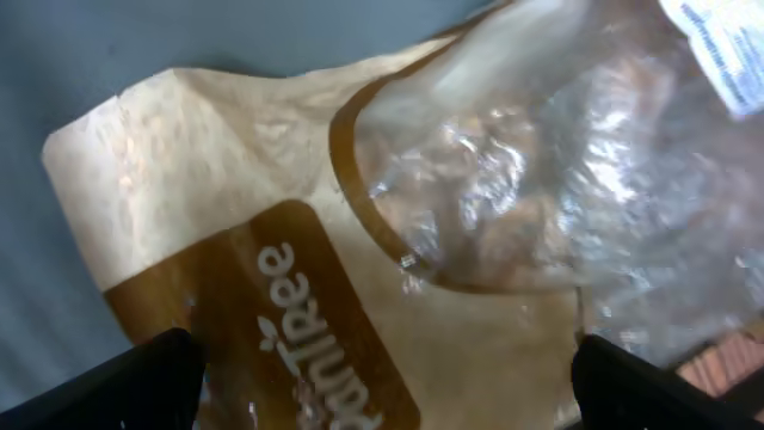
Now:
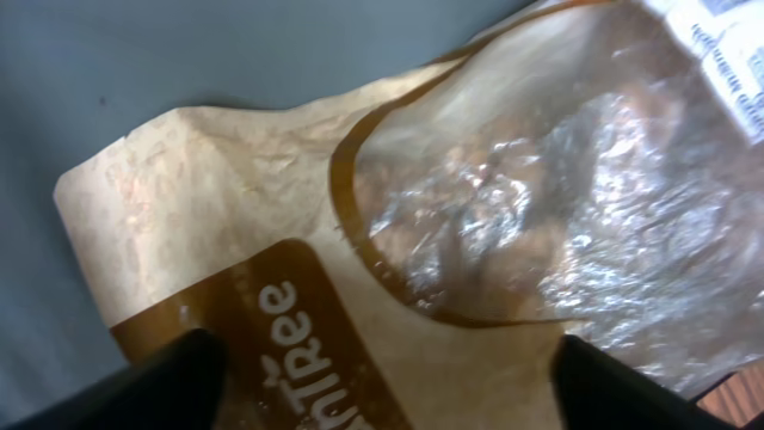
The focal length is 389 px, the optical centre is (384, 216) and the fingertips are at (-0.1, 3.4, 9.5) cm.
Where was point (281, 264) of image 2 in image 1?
[280, 225]
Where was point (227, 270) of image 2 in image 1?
[225, 231]
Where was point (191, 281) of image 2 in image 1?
[188, 242]
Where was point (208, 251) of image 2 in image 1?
[206, 212]
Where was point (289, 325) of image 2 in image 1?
[287, 287]
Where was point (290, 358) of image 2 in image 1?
[288, 320]
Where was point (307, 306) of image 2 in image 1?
[306, 267]
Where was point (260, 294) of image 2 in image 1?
[259, 255]
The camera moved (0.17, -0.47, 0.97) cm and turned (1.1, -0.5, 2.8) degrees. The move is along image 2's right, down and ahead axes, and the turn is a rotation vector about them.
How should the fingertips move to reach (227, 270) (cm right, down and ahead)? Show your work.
Same point in image 1: (225, 231)
Lens distortion: small
With the camera's turn undone = (225, 231) rotated by (-1.1, 0.5, -2.8) degrees = (230, 246)
Parallax in y = 246 - 270 = -24 px
Pixels from centre = 246 - 216 = 30 px
Depth = (focal length · move down - pixels from centre · move ahead) / parallax = (389 · (-0.47) - 30 · 0.97) / (-24) = (-182.83 - 29.1) / (-24) = -211.93 / (-24) = 8.8 cm
Right of the camera = (x - centre x) · depth / focal length = (227 - 384) · 8.8 / 389 = -3.6 cm
Down from the camera = (y - centre y) · depth / focal length = (270 - 216) · 8.8 / 389 = 1.2 cm
From the fingertips = (right, down, depth) - fingertips = (-3.6, 1.2, 8.8) - (-0.1, 3.4, 9.5) = (-3.5, -2.2, -0.7) cm
Between the fingers? no
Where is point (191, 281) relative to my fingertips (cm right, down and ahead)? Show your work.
Same point in image 1: (188, 242)
Lens distortion: small
With the camera's turn undone = (188, 242) rotated by (-1.1, 0.5, -2.8) degrees = (194, 259)
Parallax in y = 259 - 281 = -22 px
Pixels from centre = 259 - 216 = 43 px
Depth = (focal length · move down - pixels from centre · move ahead) / parallax = (389 · (-0.47) - 43 · 0.97) / (-22) = (-182.83 - 41.71) / (-22) = -224.54 / (-22) = 10.2 cm
Right of the camera = (x - centre x) · depth / focal length = (191 - 384) · 10.2 / 389 = -5.1 cm
Down from the camera = (y - centre y) · depth / focal length = (281 - 216) · 10.2 / 389 = 1.7 cm
From the fingertips = (right, down, depth) - fingertips = (-5.1, 1.7, 10.2) - (-0.1, 3.4, 9.5) = (-5.0, -1.7, 0.7) cm
Between the fingers? no
